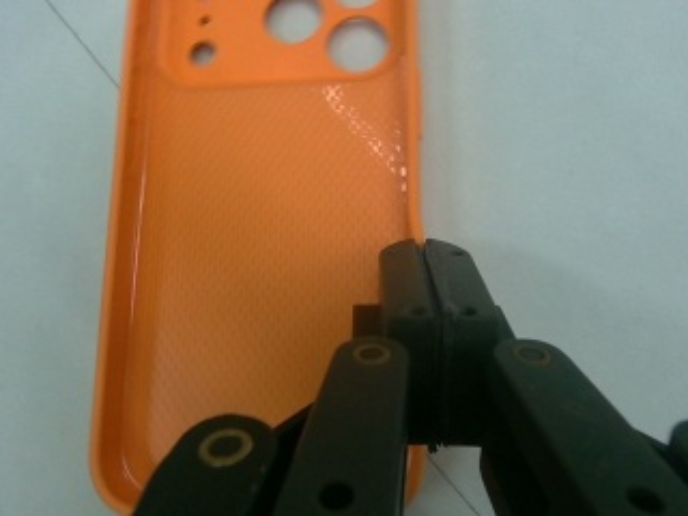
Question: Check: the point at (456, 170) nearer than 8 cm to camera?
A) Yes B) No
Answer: B

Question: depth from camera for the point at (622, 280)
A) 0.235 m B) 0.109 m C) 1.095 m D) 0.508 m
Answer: B

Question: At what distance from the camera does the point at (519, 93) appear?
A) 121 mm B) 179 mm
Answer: A

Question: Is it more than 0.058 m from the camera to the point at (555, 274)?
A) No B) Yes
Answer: B

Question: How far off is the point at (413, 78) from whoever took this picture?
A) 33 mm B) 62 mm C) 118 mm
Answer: C

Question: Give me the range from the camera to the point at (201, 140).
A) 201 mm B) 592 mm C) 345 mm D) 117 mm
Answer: D

